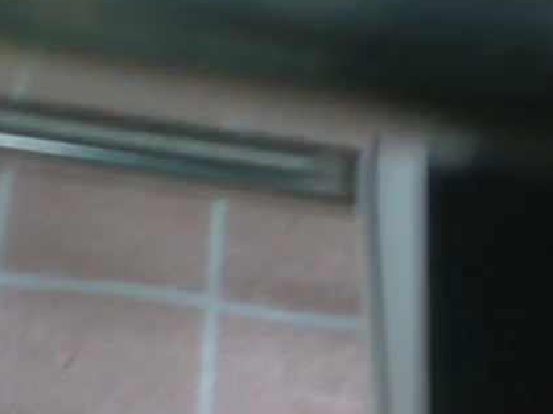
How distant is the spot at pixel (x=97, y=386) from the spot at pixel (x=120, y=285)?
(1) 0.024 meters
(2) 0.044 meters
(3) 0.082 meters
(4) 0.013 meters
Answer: 1
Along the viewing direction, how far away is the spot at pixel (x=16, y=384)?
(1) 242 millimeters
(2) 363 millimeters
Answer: 1
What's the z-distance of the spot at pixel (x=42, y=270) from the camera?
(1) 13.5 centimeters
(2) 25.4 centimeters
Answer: 2
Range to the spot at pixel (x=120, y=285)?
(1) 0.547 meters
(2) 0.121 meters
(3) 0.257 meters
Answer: 3
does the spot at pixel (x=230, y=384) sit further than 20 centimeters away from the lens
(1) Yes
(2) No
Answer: 1
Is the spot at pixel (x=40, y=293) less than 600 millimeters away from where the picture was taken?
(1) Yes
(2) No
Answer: 1
